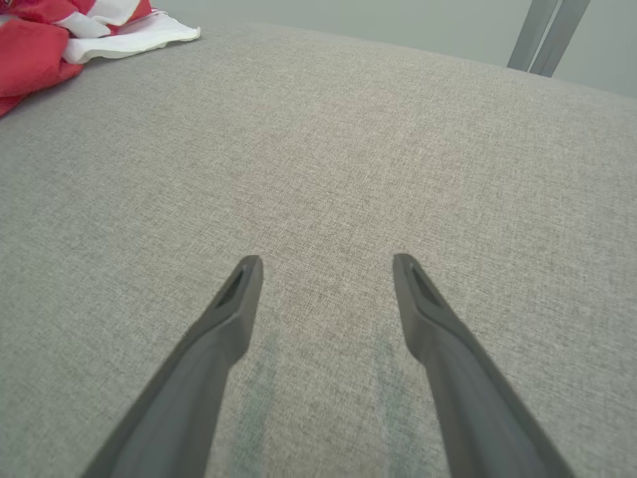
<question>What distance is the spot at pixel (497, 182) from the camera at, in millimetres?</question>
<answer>192 mm.</answer>
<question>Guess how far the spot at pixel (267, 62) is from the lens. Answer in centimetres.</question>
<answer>29.2 cm.</answer>
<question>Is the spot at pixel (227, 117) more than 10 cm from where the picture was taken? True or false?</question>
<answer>True.</answer>
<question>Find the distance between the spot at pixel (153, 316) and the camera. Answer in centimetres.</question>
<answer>15.2 cm.</answer>
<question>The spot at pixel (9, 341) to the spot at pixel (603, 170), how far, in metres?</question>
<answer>0.343 m.</answer>
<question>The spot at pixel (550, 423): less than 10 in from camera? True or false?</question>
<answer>True.</answer>
